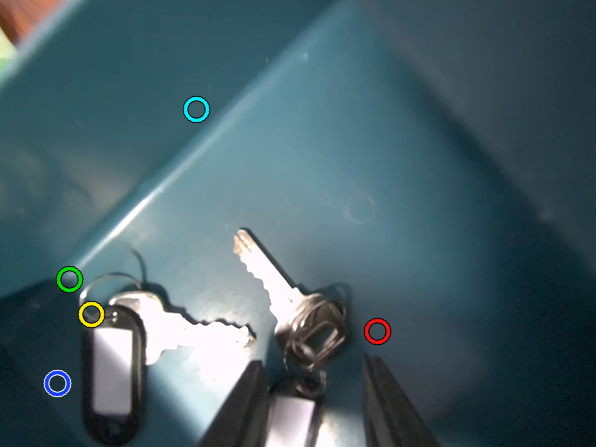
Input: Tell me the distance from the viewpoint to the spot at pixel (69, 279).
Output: Around 112mm
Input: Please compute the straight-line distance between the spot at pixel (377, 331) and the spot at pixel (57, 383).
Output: Around 127mm
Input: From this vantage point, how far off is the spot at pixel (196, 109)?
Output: Around 96mm
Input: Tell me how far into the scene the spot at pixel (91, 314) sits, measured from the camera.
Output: Around 107mm
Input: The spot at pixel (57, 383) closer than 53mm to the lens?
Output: No
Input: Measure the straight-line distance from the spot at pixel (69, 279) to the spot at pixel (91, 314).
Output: Around 17mm
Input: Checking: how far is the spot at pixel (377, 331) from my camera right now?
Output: Around 108mm
